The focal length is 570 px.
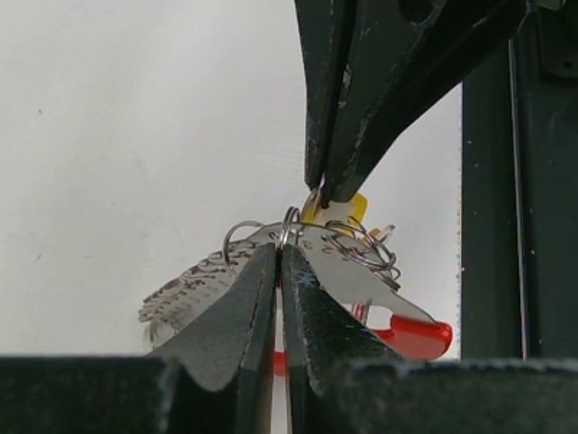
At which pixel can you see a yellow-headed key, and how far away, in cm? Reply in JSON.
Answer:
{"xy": [342, 211], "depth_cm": 18.5}

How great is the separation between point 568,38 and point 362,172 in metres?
0.273

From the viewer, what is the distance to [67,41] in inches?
14.77

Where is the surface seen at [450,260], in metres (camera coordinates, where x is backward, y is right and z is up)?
(-0.307, 0.087, -0.023)

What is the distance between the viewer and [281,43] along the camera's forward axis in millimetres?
375

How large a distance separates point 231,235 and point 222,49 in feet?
0.453

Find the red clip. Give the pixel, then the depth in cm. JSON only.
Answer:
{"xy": [414, 339], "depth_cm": 19.3}

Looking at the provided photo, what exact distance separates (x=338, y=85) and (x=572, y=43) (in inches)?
11.24

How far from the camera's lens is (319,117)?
16.2 centimetres

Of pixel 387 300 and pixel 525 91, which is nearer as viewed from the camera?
pixel 387 300

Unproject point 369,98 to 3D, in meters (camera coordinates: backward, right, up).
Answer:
(-0.147, 0.021, 0.031)

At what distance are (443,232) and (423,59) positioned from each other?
0.175 meters

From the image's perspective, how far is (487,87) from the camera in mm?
365

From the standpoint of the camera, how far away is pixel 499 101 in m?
0.360

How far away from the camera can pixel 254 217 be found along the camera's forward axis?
0.317 metres

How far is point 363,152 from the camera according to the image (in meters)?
0.166

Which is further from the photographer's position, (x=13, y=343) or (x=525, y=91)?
(x=525, y=91)

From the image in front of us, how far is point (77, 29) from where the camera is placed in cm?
38.0

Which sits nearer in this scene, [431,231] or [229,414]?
[229,414]
